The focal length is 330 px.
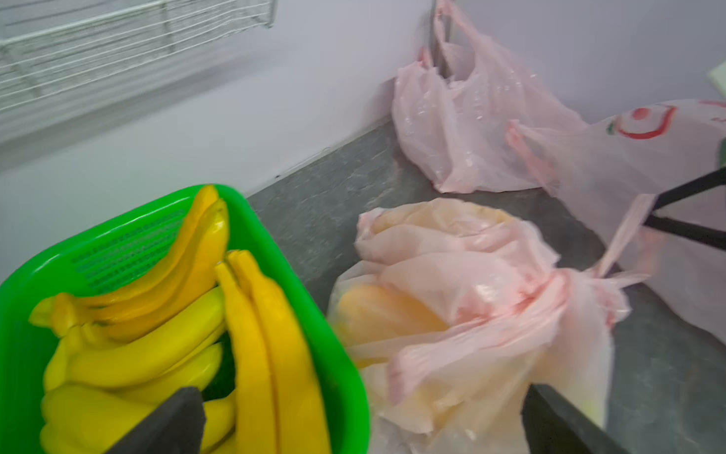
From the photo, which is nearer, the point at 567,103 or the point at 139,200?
the point at 139,200

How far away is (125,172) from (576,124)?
0.70 m

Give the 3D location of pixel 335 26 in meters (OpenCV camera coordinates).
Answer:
(-0.048, -0.320, 0.557)

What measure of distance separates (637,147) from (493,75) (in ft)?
0.97

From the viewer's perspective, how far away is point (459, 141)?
18.48 inches

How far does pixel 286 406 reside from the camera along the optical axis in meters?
0.25

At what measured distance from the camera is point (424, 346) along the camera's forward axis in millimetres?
229

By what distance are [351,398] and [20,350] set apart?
1.072ft

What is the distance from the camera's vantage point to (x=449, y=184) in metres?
0.48

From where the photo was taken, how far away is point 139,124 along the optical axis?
1.445 ft

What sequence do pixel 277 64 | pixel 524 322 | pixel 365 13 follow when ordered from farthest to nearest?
1. pixel 365 13
2. pixel 277 64
3. pixel 524 322

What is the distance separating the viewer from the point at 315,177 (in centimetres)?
59.0

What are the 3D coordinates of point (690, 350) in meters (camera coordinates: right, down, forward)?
(0.345, 0.122, 0.362)

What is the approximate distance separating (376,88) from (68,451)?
0.66 metres

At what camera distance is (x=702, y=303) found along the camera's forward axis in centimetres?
36.2

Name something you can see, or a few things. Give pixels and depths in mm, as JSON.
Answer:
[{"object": "banana", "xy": [380, 310], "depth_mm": 298}]

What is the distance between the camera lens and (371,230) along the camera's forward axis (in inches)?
15.20

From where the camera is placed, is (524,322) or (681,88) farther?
(681,88)
